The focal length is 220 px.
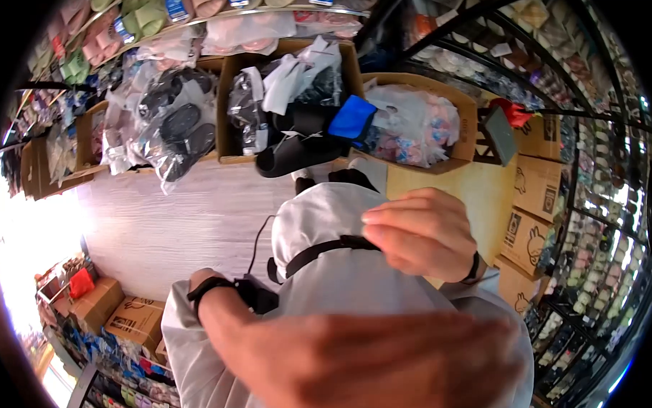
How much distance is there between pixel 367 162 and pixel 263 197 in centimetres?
79.1

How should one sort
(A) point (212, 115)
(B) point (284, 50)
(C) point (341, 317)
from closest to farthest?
(C) point (341, 317)
(B) point (284, 50)
(A) point (212, 115)

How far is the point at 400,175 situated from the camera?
5.501ft

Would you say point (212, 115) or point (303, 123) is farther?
point (212, 115)

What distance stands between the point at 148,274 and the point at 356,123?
2.09 m

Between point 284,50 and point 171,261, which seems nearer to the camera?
point 284,50

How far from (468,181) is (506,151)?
78.9 cm

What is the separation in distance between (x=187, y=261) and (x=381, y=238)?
188.3cm

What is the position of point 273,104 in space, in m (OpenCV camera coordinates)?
(-0.138, -0.263, 0.526)

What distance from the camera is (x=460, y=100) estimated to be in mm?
1011

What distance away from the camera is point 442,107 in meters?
1.10

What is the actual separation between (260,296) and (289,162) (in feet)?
1.46

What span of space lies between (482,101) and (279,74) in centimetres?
186.2

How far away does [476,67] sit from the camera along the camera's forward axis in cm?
61.7

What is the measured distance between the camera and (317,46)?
0.51 m

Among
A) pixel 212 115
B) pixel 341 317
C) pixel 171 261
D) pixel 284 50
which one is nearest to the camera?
pixel 341 317

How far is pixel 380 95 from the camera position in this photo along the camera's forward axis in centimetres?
93.1

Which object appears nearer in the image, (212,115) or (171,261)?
(212,115)

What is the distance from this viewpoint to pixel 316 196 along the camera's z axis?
550mm

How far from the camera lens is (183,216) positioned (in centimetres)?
148.1

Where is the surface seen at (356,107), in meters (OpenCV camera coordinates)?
(0.092, -0.292, 0.614)

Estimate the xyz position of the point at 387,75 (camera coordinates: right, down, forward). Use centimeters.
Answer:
(30.3, -64.1, 93.3)

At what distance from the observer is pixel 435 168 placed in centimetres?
121.0
